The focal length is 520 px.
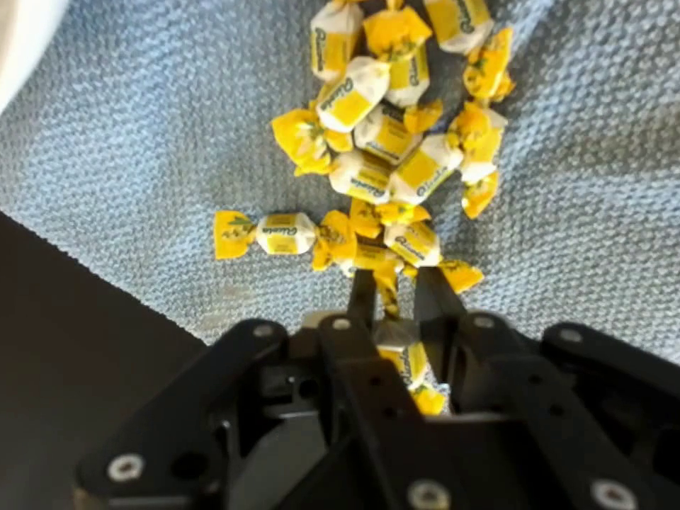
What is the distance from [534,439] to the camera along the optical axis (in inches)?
3.34

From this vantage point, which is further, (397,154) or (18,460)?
(18,460)

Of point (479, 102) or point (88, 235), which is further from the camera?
point (88, 235)

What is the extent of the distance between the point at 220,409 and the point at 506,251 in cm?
15.5

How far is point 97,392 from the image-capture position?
0.30 m

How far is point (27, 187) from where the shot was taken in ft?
0.71

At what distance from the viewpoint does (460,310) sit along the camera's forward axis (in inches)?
5.49

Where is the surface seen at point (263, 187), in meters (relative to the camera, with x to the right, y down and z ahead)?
(-0.032, -0.028, 0.213)

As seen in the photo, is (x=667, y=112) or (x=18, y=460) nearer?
(x=667, y=112)

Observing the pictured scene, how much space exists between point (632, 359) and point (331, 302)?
0.14 meters

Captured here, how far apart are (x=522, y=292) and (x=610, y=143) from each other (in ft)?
0.23

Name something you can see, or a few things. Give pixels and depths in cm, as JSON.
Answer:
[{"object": "blue cloth", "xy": [131, 163], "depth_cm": 20.9}]

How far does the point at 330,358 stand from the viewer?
11.0 centimetres

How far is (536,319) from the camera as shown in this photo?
23.9 cm

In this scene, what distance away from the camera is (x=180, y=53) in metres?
0.19

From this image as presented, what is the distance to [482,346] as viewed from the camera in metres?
0.12

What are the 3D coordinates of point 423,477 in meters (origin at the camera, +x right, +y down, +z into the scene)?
(0.011, 0.031, 0.073)

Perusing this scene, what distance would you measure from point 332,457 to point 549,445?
0.03m
